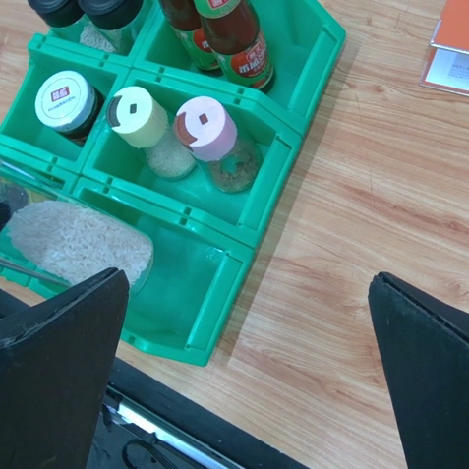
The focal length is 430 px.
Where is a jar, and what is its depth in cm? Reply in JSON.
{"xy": [223, 149], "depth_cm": 37.1}
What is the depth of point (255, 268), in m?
0.433
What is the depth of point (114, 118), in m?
0.382
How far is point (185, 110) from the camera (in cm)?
36.5
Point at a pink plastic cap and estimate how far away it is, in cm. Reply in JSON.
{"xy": [206, 128], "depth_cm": 35.6}
